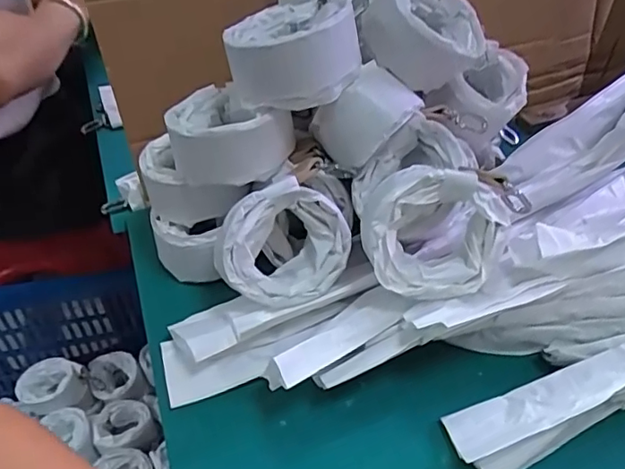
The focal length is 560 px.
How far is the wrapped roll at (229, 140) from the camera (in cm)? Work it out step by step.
Opposite edges: (167, 132), (294, 132)
Real size ≈ 10.2 cm
Size in pixels = 294 − 167 = 127 px
Distance = focal length × real size ÷ size in pixels = 560 × 10.2 ÷ 127 = 45.0 cm
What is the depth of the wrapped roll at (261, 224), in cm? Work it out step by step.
Opposite edges: (321, 192), (249, 299)
Real size ≈ 10.2 cm
Size in pixels = √((321 − 249)² + (299 − 192)²) = 129 px
Distance = focal length × real size ÷ size in pixels = 560 × 10.2 ÷ 129 = 44.3 cm
